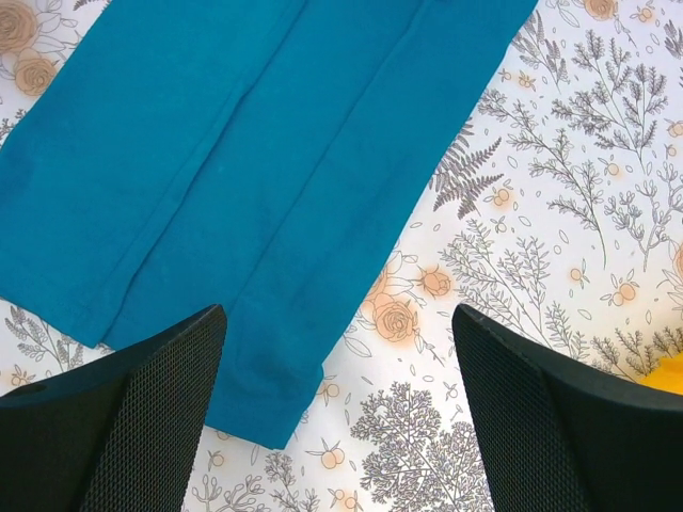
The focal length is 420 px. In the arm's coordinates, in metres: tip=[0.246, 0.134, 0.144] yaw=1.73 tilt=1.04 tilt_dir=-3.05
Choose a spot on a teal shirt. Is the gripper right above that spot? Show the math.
Teal shirt: at (255, 160)
Where the gripper would land: (316, 321)
Offset right in the image ≈ -0.043 m
Offset up in the image ≈ 0.108 m
Image right, in the arm's axes = (cos(yaw), sin(yaw)) = (cos(1.73), sin(1.73)) = (-0.159, 0.987)
Image up, in the arm's axes = (-sin(yaw), cos(yaw)) = (-0.987, -0.159)
Move = offset right × image right + offset up × image up = -0.043 × (-0.159, 0.987) + 0.108 × (-0.987, -0.159) = (-0.100, -0.060) m
New position = tip + move = (0.246, 0.134) + (-0.100, -0.060) = (0.146, 0.074) m
Length of the move = √((-0.100)² + (-0.060)²) = 0.117 m
Lined up (within 0.02 m)? 0.117 ≥ 0.02, so no
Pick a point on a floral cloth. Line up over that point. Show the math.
Floral cloth: at (555, 180)
Where the gripper would land: (316, 321)
Offset right in the image ≈ 0.178 m
Offset up in the image ≈ 0.105 m
Image right, in the arm's axes = (cos(yaw), sin(yaw)) = (cos(1.73), sin(1.73)) = (-0.159, 0.987)
Image up, in the arm's axes = (-sin(yaw), cos(yaw)) = (-0.987, -0.159)
Move = offset right × image right + offset up × image up = 0.178 × (-0.159, 0.987) + 0.105 × (-0.987, -0.159) = (-0.132, 0.159) m
New position = tip + move = (0.246, 0.134) + (-0.132, 0.159) = (0.114, 0.293) m
Length of the move = √((-0.132)² + 0.159²) = 0.207 m
Lined up already (within 0.02 m)? 0.207 ≥ 0.02, so no
